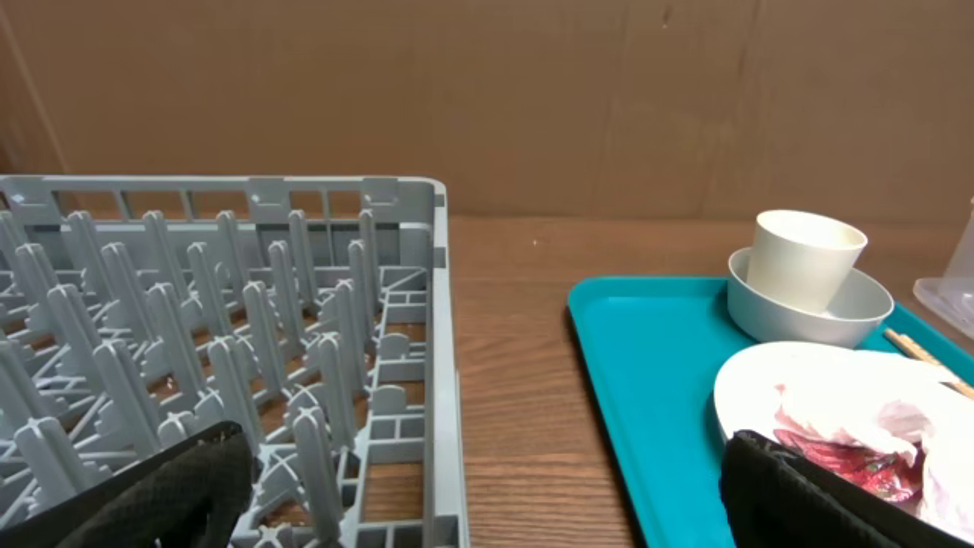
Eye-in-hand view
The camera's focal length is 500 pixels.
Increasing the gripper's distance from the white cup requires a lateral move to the left.
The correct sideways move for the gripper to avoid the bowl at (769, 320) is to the left.
